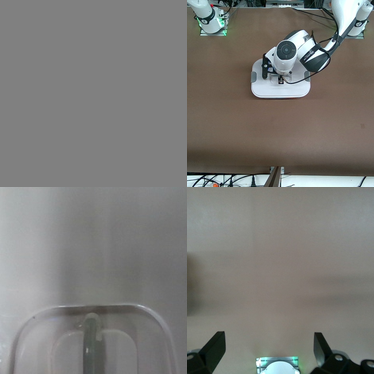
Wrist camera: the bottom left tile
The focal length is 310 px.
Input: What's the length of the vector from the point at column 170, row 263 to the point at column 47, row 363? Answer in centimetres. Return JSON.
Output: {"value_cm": 11.7}
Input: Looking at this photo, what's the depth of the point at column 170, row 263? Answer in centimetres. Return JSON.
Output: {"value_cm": 23.1}
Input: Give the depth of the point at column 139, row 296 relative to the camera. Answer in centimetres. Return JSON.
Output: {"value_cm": 22.9}
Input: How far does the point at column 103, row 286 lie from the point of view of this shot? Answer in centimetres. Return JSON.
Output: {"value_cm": 22.7}
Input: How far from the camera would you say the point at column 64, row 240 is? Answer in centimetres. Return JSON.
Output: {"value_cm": 22.7}
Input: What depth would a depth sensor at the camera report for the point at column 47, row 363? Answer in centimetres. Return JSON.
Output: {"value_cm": 21.9}
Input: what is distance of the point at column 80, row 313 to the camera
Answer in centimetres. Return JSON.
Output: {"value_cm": 22.5}
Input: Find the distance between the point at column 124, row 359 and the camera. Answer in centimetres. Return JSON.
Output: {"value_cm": 22.6}
